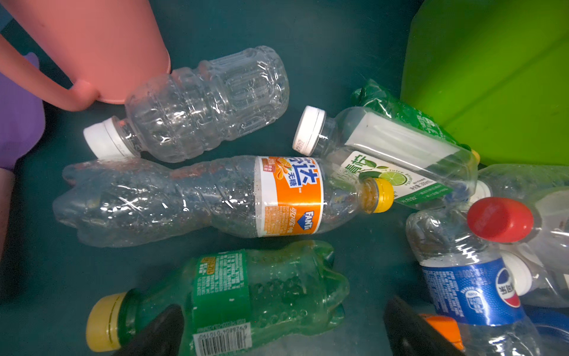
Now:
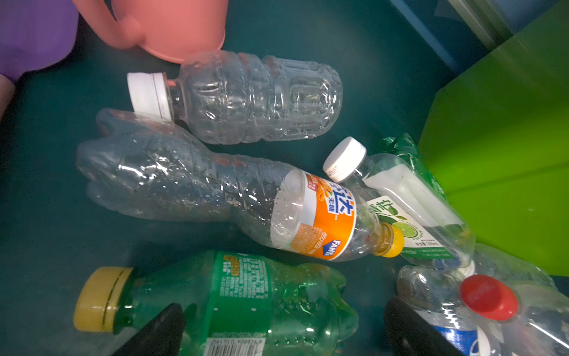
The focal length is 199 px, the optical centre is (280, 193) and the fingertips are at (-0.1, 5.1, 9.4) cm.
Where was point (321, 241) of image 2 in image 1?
[293, 218]
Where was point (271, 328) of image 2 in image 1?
[252, 312]
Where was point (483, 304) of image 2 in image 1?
[492, 229]
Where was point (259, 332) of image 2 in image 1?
[242, 318]
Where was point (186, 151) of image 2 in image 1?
[142, 177]
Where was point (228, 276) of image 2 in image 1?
[204, 276]
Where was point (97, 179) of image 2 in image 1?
[78, 226]
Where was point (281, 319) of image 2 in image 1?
[263, 302]
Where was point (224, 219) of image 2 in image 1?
[201, 225]
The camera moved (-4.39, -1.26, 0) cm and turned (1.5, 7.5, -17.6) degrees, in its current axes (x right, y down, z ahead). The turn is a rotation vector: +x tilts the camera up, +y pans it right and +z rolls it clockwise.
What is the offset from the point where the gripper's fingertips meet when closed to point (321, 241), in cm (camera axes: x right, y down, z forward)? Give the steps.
Same point in image 1: (293, 218)
Lens distortion: small
Without the rotation = (293, 218) rotated by (-1.5, -7.5, 17.6) degrees = (258, 222)
Shift in x = 258 − 321 = -63 px
Pixels from centre = 258 − 280 = -22 px
Depth = (focal length × move right − pixels from centre × move ahead) ÷ shift = (199 × (-4.39) − (-22) × 0) ÷ (-63) = (-873.61 − 0) ÷ (-63) = -873.61 ÷ (-63) = 13.9 cm
Right of the camera ≈ 2.9 cm
Down from the camera ≈ 3.1 cm
Offset = (right, down, depth) − fingertips = (2.9, 3.1, 13.9) − (-0.1, 5.1, 9.4) = (3.0, -2.0, 4.5) cm
Would closing now pinch that exact spot? no
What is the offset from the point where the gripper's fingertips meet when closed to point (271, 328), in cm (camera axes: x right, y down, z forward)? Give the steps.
Same point in image 1: (252, 312)
Lens distortion: small
Without the rotation = (252, 312) rotated by (-1.5, -7.5, 17.6) degrees = (187, 305)
Shift in x = 187 − 271 = -84 px
Pixels from centre = 187 − 280 = -93 px
Depth = (focal length × move right − pixels from centre × move ahead) ÷ shift = (199 × (-4.39) − (-93) × 0) ÷ (-84) = (-873.61 − 0) ÷ (-84) = -873.61 ÷ (-84) = 10.4 cm
Right of the camera ≈ -0.5 cm
Down from the camera ≈ 6.5 cm
Offset = (right, down, depth) − fingertips = (-0.5, 6.5, 10.4) − (-0.1, 5.1, 9.4) = (-0.4, 1.4, 1.0) cm
Would closing now pinch that exact spot? maybe
